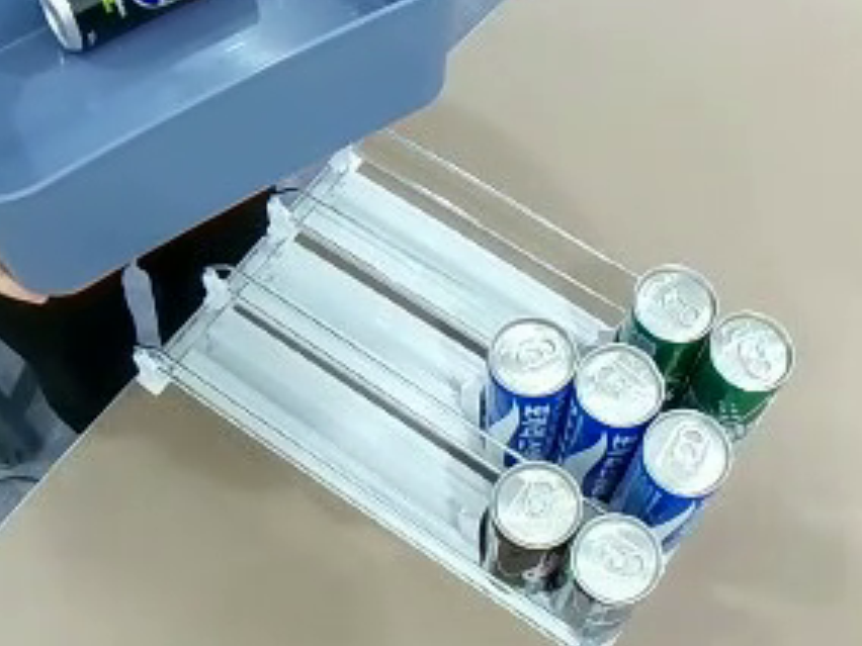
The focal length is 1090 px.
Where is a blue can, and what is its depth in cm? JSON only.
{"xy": [617, 380], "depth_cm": 60.5}
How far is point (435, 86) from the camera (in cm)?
55.9
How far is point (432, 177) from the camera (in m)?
0.819
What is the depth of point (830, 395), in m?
0.745
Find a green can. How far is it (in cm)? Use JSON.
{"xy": [745, 365], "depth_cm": 60.5}
